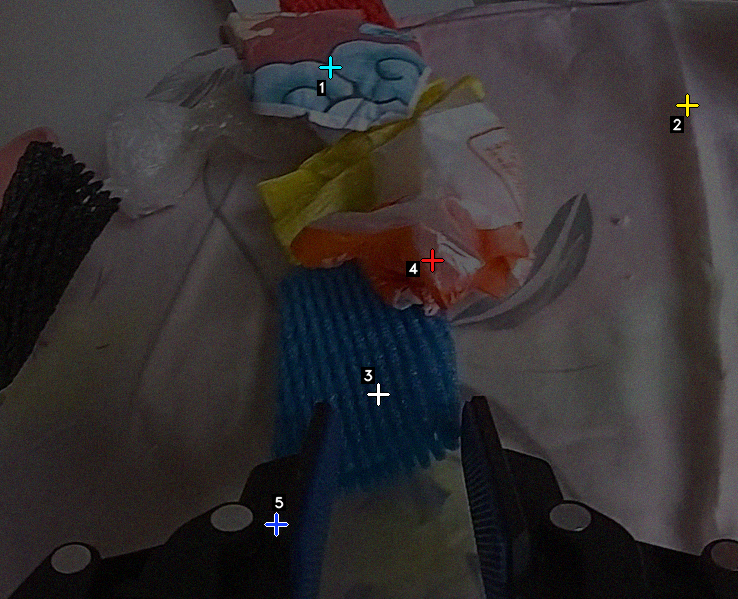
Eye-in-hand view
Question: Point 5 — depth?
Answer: The camera is separated from point 5 by 8.1 centimetres.

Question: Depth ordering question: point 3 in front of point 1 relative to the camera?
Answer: Yes

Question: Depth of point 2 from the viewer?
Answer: Point 2 lies at roughly 16.7 centimetres from the camera.

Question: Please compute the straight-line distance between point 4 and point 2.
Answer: The distance of point 4 from point 2 is about 12.3 centimetres.

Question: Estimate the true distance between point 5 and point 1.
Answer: The actual distance between point 5 and point 1 is close to 16.1 centimetres.

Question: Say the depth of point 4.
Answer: Relative to the camera, point 4 sits at a depth of 13.8 centimetres.

